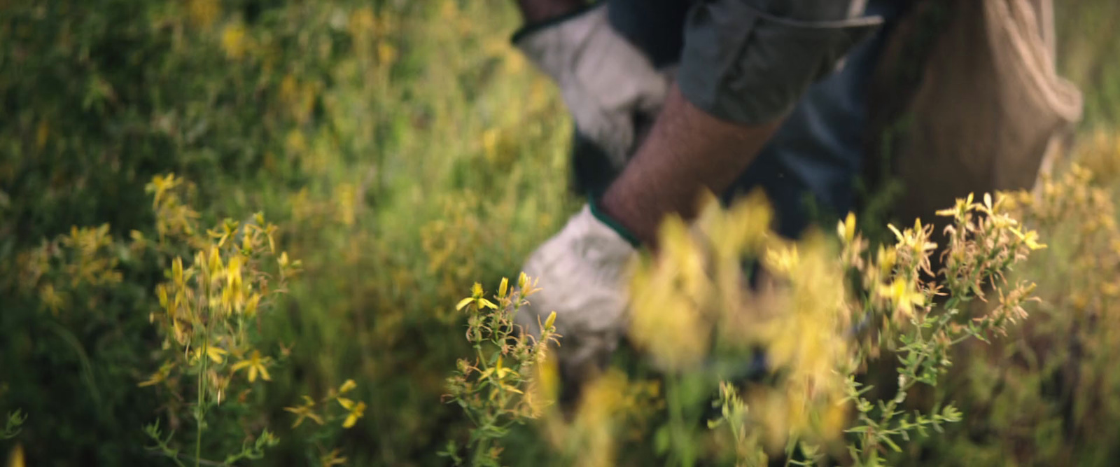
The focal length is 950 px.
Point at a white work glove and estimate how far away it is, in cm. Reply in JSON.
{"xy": [582, 293], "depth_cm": 91.4}
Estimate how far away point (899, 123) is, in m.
1.00
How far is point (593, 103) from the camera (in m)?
1.02
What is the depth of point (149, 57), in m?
1.04
